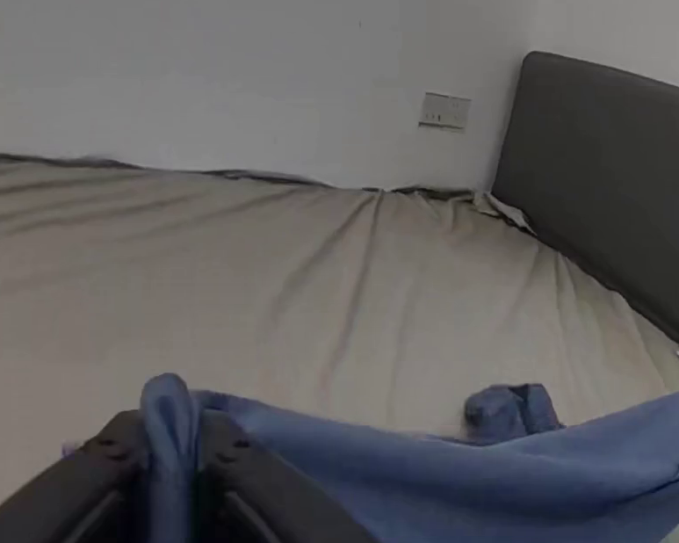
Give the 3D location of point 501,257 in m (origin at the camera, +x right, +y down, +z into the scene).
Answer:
(0.395, -0.024, 1.200)

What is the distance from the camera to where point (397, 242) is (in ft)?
3.69

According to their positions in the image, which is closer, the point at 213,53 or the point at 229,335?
the point at 229,335

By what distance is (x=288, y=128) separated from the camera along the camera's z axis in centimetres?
127.8

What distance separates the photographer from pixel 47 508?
2.69 inches

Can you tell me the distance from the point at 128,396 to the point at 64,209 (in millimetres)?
520

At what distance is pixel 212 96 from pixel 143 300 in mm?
673

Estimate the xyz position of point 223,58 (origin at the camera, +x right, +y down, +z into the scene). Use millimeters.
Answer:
(-263, -518, 1115)

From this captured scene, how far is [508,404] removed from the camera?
640 millimetres

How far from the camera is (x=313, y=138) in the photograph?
4.328 ft

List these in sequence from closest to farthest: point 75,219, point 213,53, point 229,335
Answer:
point 229,335
point 75,219
point 213,53

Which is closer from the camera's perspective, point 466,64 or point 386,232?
point 386,232

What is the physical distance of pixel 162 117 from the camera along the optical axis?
1123 millimetres

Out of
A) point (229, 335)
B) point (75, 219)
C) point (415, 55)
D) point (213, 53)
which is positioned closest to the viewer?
point (229, 335)

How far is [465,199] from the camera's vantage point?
1575 mm

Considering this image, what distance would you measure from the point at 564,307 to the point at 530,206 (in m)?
0.54

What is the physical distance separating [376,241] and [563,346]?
1.482 ft

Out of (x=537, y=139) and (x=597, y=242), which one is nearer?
(x=597, y=242)

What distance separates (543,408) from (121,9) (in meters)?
1.14

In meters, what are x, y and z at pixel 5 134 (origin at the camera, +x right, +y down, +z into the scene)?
(-0.789, -0.323, 0.973)

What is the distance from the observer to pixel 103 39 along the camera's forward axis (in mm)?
970

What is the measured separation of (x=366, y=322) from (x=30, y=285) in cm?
51.5

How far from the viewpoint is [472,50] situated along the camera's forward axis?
1389mm
